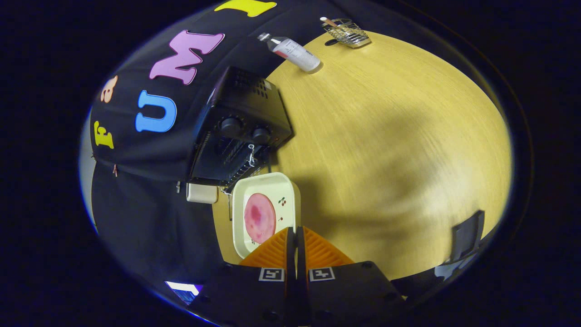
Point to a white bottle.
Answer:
[294, 53]

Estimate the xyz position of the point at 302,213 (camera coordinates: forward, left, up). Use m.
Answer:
(0.294, -0.018, -0.103)

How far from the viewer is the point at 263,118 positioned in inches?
9.68

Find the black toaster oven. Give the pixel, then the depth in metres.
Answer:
(240, 125), 0.237 metres

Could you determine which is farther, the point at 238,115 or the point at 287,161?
the point at 287,161

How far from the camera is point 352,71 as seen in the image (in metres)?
0.234

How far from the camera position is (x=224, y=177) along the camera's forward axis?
1.561 ft

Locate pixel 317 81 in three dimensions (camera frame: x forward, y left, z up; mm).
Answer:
(306, -59, 251)

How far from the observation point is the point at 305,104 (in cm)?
33.2

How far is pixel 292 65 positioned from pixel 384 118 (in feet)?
1.344

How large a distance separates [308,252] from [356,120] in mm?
239

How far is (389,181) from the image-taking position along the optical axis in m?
0.183

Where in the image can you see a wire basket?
(347, 32)

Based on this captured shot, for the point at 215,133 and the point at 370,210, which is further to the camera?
the point at 215,133

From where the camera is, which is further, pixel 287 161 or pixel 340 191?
pixel 287 161

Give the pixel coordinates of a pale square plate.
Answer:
[291,193]

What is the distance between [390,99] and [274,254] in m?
0.285

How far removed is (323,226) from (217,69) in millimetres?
807

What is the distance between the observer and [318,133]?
11.51 inches

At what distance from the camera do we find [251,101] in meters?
0.246

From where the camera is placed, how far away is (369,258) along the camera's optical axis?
17.8cm
